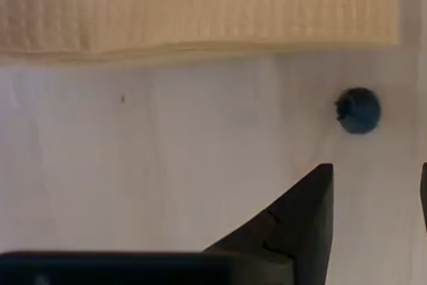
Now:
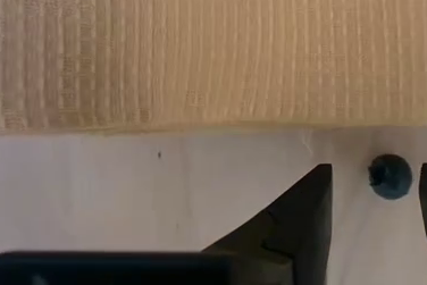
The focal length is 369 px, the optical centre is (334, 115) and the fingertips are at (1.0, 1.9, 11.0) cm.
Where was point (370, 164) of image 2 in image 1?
[337, 98]
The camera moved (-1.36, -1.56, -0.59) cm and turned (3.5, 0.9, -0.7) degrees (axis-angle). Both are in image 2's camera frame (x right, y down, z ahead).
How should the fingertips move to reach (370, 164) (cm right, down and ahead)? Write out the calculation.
Match in image 1: (337, 98)
Lens distortion: small
Corrected for the turn = (337, 98) rotated by (-3.5, -0.9, 0.7) degrees = (331, 121)
Disparity in y = 121 - 164 = -43 px
Pixels from centre = 121 - 115 = 6 px
Depth = (focal length × move down - pixels from centre × move ahead) / disparity = (369 × (-1.56) - 6 × (-0.59)) / (-43) = (-575.64 - (-3.54)) / (-43) = -572.1 / (-43) = 13.3 cm
Right of the camera = (x - centre x) × depth / focal length = (370 - 334) × 13.3 / 369 = 1.3 cm
Down from the camera = (y - centre y) × depth / focal length = (164 - 115) × 13.3 / 369 = 1.8 cm
Offset = (right, down, depth) - fingertips = (1.3, 1.8, 13.3) - (1.0, 1.9, 11.0) = (0.3, -0.1, 2.3) cm
Between the fingers? no
